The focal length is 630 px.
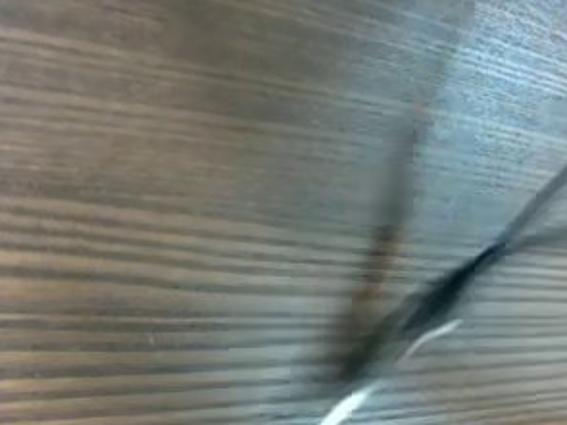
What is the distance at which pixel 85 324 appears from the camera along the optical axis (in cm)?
18.0

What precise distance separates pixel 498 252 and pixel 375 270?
5.6cm

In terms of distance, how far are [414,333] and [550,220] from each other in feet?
0.23

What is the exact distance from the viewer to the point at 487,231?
0.747 ft

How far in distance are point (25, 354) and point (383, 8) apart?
5.42 inches

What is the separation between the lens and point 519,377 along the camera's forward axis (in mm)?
276

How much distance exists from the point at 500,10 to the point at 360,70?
1.99 inches

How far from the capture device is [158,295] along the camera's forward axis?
0.609 feet

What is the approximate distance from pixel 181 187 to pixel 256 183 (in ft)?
0.07

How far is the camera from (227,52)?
0.541 feet

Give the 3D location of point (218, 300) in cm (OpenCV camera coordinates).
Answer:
(-2.0, 2.7, 19.4)

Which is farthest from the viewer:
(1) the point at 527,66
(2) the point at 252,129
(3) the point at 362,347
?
(3) the point at 362,347

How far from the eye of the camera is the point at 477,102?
20.1cm

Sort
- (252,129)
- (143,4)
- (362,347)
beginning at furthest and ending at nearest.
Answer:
(362,347) > (252,129) > (143,4)

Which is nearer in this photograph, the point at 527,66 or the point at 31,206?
the point at 31,206

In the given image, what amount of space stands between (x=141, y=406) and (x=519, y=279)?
0.15 metres

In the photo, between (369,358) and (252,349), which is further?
(369,358)

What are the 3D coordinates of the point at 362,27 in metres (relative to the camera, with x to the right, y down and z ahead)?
(0.022, -0.051, 0.176)

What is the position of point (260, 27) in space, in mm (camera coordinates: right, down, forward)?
(-5, -47, 166)

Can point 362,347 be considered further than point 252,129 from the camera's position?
Yes

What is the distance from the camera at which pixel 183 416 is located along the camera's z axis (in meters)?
0.21

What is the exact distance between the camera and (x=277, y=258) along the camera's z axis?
0.20m

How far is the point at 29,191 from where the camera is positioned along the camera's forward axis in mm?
160
